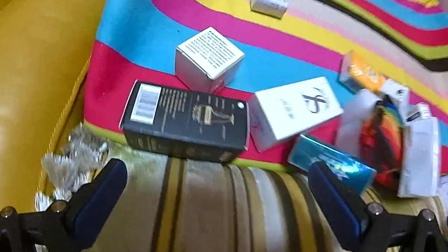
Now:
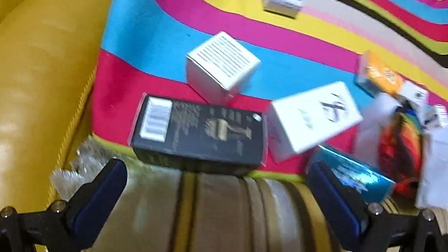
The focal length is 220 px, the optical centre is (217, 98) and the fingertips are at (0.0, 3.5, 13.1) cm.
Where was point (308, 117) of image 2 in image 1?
[290, 108]
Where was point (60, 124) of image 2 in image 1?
[53, 109]
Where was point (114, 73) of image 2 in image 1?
[107, 64]
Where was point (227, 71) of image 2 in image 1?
[213, 62]
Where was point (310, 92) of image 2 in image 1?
[292, 85]
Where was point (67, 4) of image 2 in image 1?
out of view
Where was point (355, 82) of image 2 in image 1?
[338, 81]
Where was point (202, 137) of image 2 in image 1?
[189, 121]
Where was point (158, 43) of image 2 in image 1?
[149, 37]
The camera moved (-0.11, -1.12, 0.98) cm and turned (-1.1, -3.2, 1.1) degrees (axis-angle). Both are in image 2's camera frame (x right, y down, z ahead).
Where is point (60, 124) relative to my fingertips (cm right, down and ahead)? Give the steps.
Same point in image 1: (53, 109)
Lens distortion: too large to triangulate
Depth by eye ≈ 14.3 cm
Right of the camera ≈ -12.6 cm
Down from the camera ≈ 2.0 cm
Offset = (right, down, depth) - fingertips = (-12.6, 2.0, 14.3) - (0.0, 3.5, 13.1) = (-12.6, -1.5, 1.2) cm
Between the fingers? no
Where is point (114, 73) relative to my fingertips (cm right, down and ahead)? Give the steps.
Same point in image 1: (107, 64)
Lens distortion: too large to triangulate
Depth by eye ≈ 16.1 cm
Right of the camera ≈ -8.2 cm
Down from the camera ≈ -2.0 cm
Offset = (right, down, depth) - fingertips = (-8.2, -2.0, 16.1) - (0.0, 3.5, 13.1) = (-8.2, -5.5, 3.0) cm
Between the fingers? no
